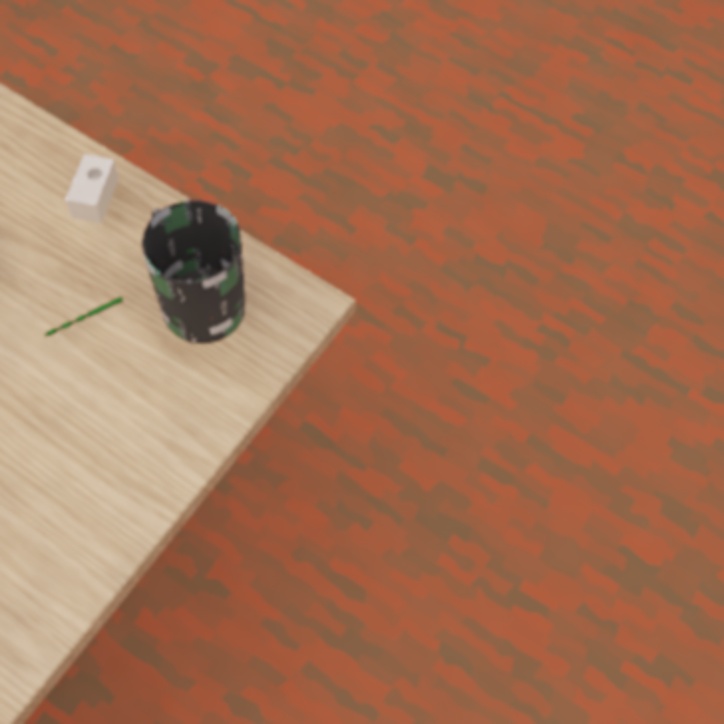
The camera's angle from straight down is 28 degrees.
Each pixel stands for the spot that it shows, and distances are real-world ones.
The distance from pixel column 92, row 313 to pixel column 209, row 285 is 16.9 centimeters.
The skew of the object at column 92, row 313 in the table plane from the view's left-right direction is 32 degrees.
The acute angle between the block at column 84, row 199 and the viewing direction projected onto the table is 7 degrees.
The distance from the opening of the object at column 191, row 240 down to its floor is 11.4 centimeters.
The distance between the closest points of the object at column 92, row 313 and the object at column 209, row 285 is 3.8 centimeters.
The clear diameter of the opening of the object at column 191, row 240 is 8.9 centimeters.
